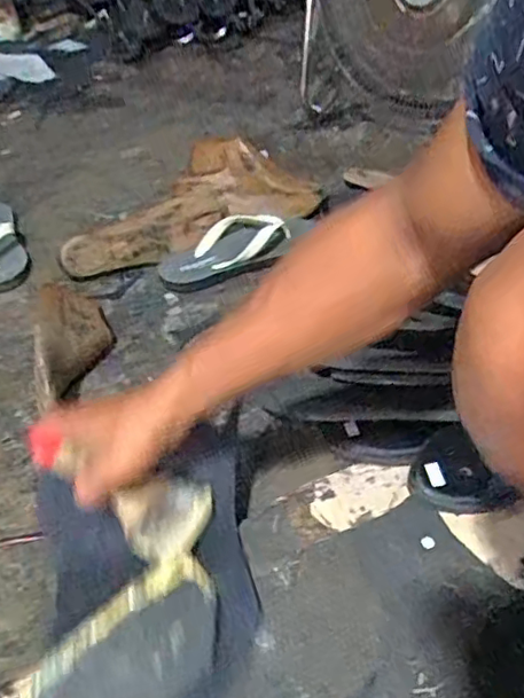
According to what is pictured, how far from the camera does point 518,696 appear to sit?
486 millimetres

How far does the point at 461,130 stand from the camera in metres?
0.325

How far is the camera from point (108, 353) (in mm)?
831

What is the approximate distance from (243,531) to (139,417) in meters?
0.150

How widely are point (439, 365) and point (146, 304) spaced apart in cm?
42.4

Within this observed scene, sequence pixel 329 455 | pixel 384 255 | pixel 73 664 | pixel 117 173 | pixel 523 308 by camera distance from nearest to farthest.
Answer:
pixel 523 308 → pixel 384 255 → pixel 73 664 → pixel 329 455 → pixel 117 173

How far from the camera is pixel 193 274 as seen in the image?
0.956 m

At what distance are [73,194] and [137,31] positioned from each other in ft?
2.134

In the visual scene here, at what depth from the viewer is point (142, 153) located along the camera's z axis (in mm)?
1262

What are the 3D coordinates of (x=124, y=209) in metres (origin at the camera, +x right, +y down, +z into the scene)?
(-0.231, -0.231, 1.164)

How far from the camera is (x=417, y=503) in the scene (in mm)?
617

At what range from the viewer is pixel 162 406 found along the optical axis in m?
0.506

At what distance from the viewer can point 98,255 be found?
96.1 centimetres

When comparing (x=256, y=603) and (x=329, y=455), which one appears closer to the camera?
(x=256, y=603)

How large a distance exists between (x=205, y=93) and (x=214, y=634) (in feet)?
4.137

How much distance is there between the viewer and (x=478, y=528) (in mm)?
610

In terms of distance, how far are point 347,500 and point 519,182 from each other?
394mm

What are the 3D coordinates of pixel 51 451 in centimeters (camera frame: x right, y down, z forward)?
(-17.7, 8.7, 56.1)

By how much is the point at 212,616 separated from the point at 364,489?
0.645 feet

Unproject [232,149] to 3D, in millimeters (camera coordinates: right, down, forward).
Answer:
(-47, -318, 1123)

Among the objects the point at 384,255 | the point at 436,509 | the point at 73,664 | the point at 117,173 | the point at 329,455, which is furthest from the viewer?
the point at 117,173

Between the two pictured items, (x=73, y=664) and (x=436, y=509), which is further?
(x=436, y=509)

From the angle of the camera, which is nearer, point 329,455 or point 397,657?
point 397,657
